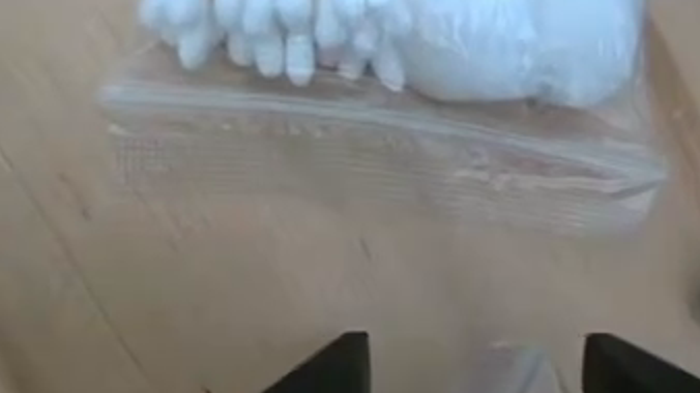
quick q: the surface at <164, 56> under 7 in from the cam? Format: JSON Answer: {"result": true}
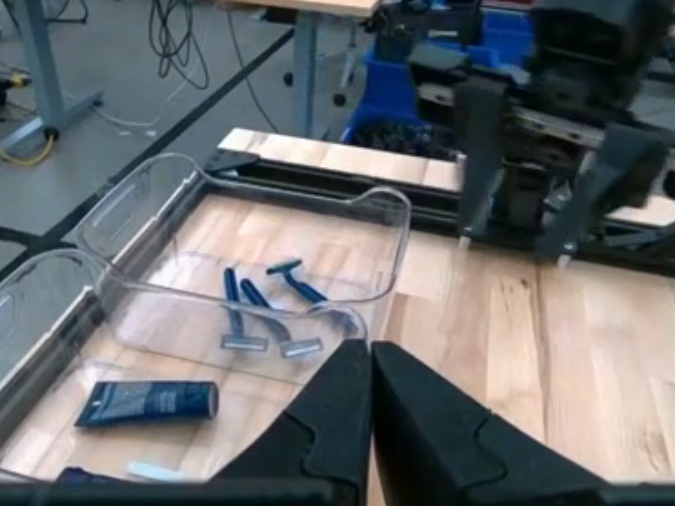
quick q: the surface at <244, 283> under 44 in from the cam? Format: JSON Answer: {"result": true}
